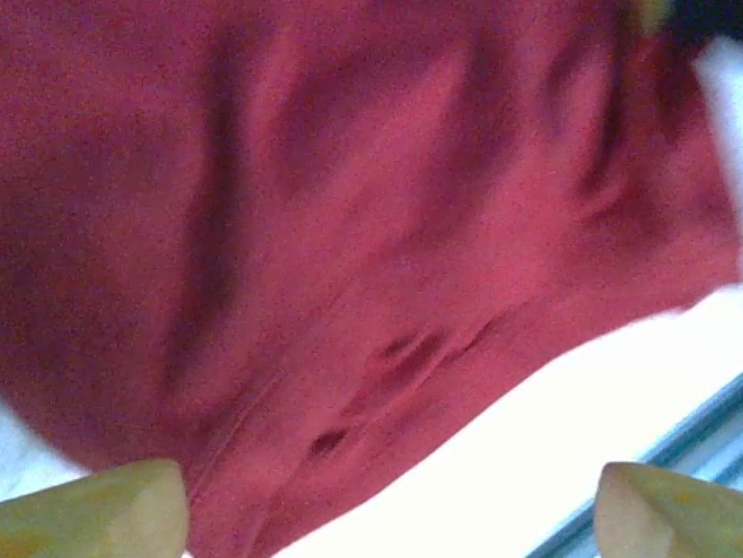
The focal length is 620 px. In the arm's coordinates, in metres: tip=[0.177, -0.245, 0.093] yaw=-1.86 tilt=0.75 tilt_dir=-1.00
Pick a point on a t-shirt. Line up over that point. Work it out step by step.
T-shirt: pixel (255, 180)
Where the gripper would land: (233, 418)
Gap right in the picture ~ 0.003 m
Gap up in the picture ~ 0.063 m
Picture right, in the arm's axes = (cos(yaw), sin(yaw)) = (cos(-1.86), sin(-1.86)) = (-0.285, -0.958)
Picture up, in the arm's axes = (-sin(yaw), cos(yaw)) = (0.958, -0.285)
Move = gap right * picture right + gap up * picture up = 0.003 * (-0.285, -0.958) + 0.063 * (0.958, -0.285) = (0.059, -0.021) m
Goal = tip + move = (0.177, -0.245) + (0.059, -0.021) = (0.236, -0.266) m
Length of the move = sqrt(0.059**2 + (-0.021)**2) = 0.063 m
Lined up before moving (within 0.02 m)? 0.063 >= 0.02, so no
